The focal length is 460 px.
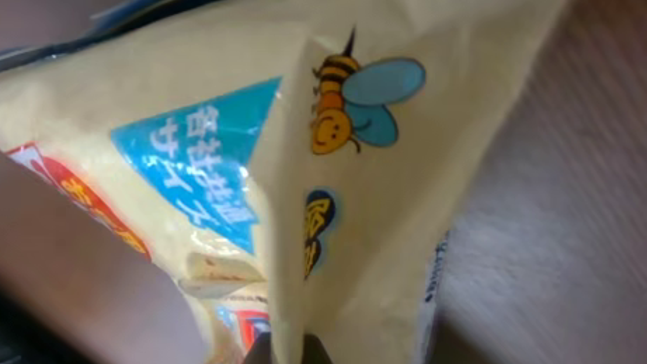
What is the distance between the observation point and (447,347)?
14.5 cm

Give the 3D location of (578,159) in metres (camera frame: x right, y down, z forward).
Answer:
(0.052, -0.005, 0.096)

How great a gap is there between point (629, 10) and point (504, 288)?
0.235 ft

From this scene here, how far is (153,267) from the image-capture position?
0.176 m

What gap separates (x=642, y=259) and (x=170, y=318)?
0.563 ft

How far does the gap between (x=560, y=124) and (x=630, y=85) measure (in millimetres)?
13

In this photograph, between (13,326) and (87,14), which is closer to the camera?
(87,14)

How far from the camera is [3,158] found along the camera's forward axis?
16.6 cm

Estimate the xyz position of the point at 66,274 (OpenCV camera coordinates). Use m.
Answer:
(-0.123, 0.044, 0.207)

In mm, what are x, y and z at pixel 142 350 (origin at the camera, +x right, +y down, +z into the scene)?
(-94, 88, 228)

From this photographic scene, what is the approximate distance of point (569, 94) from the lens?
3.47 inches

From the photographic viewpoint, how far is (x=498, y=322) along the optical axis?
13.1 cm

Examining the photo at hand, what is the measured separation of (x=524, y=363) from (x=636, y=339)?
30 millimetres

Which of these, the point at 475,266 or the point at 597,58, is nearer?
the point at 597,58

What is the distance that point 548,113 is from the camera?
89 mm

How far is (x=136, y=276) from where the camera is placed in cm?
18.5

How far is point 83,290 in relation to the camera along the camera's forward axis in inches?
8.31

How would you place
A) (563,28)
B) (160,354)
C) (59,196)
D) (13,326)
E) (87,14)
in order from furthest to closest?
(13,326), (160,354), (59,196), (87,14), (563,28)

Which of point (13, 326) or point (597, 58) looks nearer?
point (597, 58)

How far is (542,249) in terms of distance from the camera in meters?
0.112

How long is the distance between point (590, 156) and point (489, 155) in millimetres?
20

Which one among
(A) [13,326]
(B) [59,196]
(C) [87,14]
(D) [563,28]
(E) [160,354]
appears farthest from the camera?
(A) [13,326]

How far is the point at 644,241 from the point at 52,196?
189 millimetres
